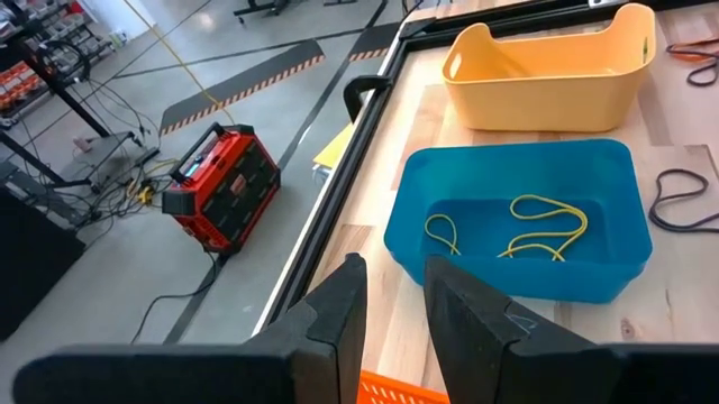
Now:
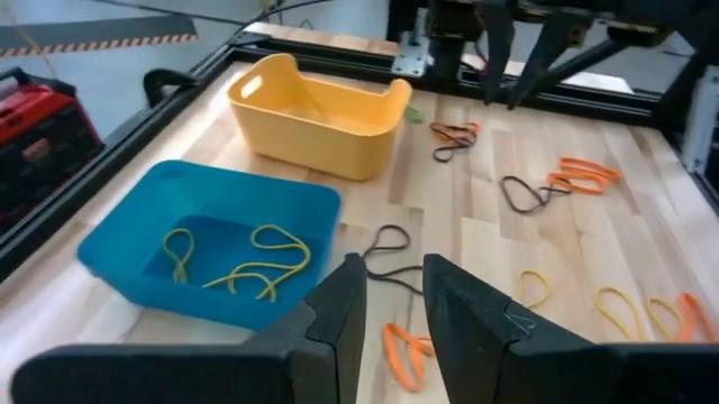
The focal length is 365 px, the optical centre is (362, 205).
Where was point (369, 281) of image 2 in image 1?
[672, 234]
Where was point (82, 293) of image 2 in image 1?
[375, 281]
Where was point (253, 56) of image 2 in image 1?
[424, 43]
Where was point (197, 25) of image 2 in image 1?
[321, 45]
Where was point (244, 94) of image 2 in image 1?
[452, 74]
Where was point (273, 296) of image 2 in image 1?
[564, 264]
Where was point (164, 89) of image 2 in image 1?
[361, 96]
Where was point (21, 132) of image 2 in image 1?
[227, 173]
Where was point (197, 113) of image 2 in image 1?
[397, 109]
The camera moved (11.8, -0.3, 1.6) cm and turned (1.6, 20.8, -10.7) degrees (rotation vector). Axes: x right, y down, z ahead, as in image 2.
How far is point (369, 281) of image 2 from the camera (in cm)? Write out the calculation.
In image 1: (672, 234)
Lens distortion: small
With the camera's turn undone = (672, 234) rotated by (-1.6, -20.8, 10.7) degrees = (484, 273)
Parallax in x = 484 - 369 = 115 px
Pixels from centre = 484 - 362 = 122 px
Depth = (focal length * move right - pixels from centre * move ahead) / parallax = (365 * 11.8 - 122 * 1.6) / 115 = (4307 - 195.2) / 115 = 4111.8 / 115 = 35.8 cm
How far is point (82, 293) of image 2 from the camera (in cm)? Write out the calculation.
In image 1: (375, 281)
Lens distortion: small
With the camera's turn undone = (375, 281) rotated by (-1.6, -20.8, 10.7) degrees = (222, 285)
Parallax in x = 222 - 82 = 140 px
Pixels from centre = 222 - 362 = -140 px
Depth = (focal length * move right - pixels from centre * move ahead) / parallax = (365 * 11.8 - (-140) * 1.6) / 140 = (4307 - (-224)) / 140 = 4531 / 140 = 32.4 cm
